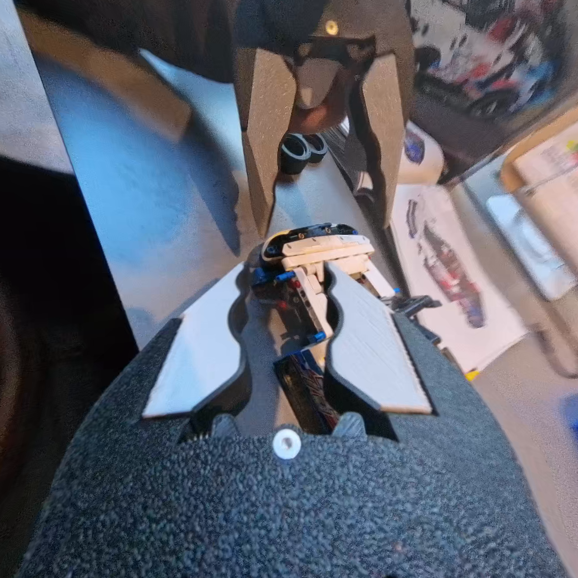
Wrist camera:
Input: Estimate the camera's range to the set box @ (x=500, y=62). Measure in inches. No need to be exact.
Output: 13 inches
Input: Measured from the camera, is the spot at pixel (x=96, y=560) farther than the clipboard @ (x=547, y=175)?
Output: no
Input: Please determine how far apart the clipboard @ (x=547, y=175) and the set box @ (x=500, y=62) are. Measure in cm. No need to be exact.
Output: 18 centimeters
